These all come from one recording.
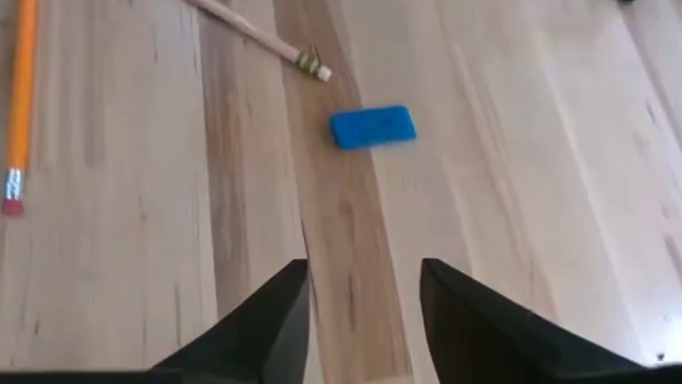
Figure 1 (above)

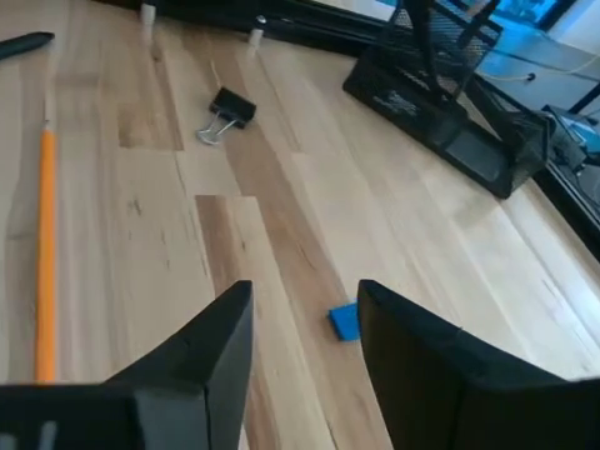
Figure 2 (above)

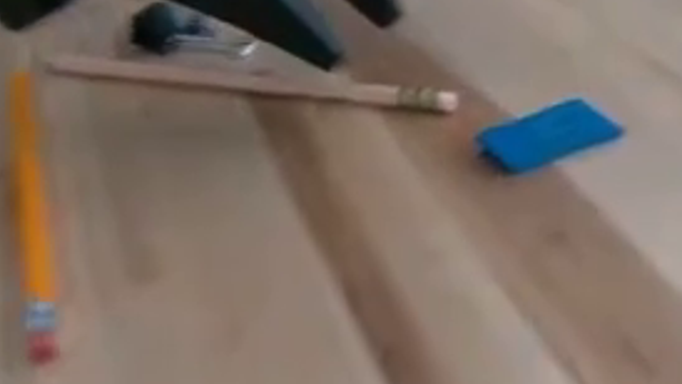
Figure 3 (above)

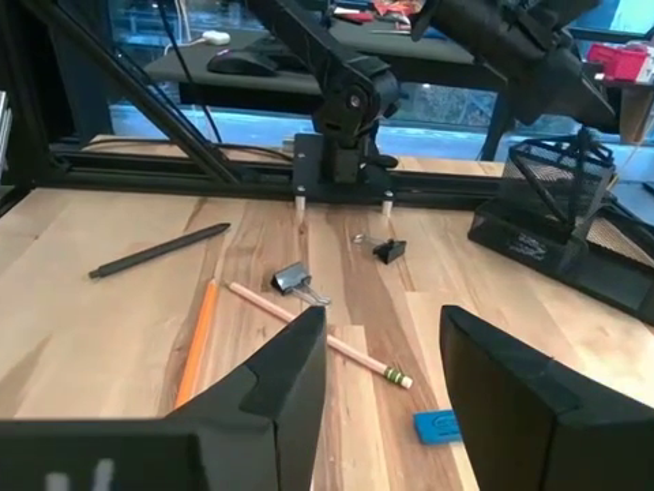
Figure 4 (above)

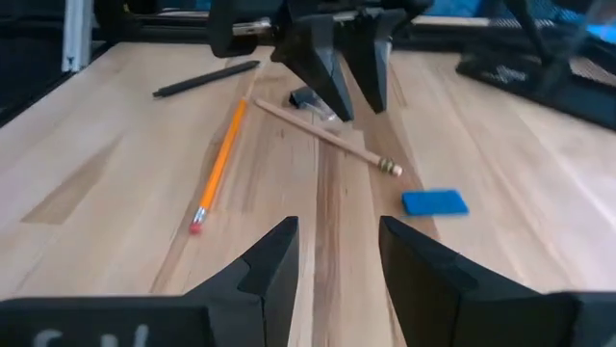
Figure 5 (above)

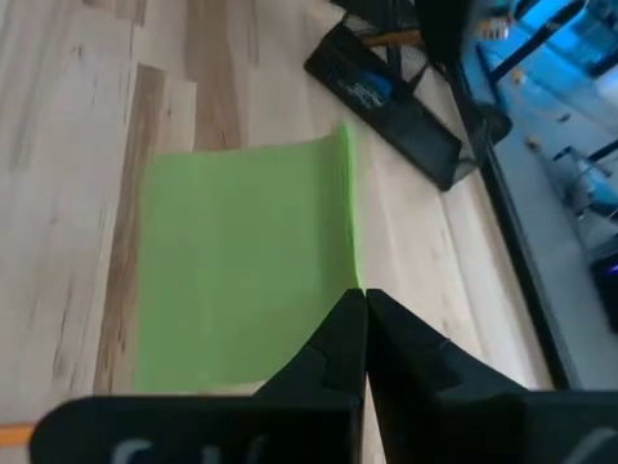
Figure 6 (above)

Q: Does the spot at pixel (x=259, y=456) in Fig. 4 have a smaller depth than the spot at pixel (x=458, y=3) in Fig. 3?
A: Yes.
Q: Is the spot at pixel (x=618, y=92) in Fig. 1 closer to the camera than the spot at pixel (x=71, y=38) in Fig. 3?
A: Yes.
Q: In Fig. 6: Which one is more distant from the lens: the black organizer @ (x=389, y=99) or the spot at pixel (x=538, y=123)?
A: spot at pixel (x=538, y=123)
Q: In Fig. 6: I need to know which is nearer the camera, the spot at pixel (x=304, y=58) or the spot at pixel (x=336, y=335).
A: spot at pixel (x=336, y=335)
